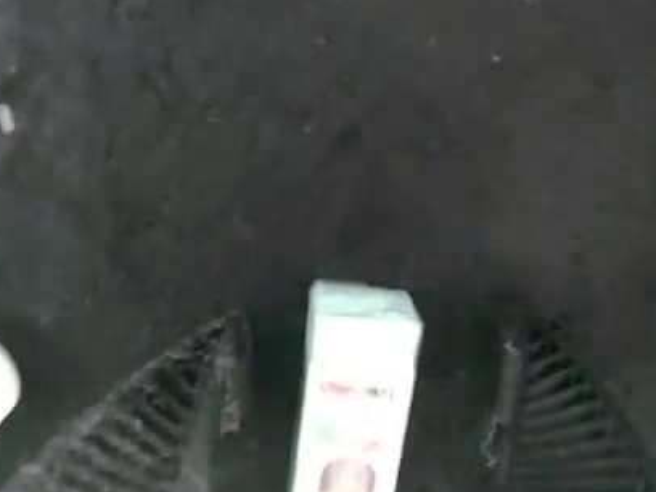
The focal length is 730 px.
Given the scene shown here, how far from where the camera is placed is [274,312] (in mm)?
132

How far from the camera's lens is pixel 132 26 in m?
0.114

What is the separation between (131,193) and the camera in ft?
0.400

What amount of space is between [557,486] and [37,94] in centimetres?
9.7

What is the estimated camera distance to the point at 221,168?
12.1cm

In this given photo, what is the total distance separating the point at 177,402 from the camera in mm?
110

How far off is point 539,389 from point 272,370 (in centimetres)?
4.9

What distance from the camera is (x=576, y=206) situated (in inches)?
4.94

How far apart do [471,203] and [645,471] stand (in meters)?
0.049

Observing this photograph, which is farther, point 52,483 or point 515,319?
point 515,319

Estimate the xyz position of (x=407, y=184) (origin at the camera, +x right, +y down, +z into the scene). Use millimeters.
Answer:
(13, -10, 123)

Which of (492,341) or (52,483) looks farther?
(492,341)

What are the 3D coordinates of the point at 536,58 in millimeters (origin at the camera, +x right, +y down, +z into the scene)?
(33, -30, 117)

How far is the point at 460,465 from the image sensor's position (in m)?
0.145

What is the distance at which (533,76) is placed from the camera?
118 mm

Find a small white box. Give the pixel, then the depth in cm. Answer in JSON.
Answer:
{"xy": [351, 463], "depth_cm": 12.4}

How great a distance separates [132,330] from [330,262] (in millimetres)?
38
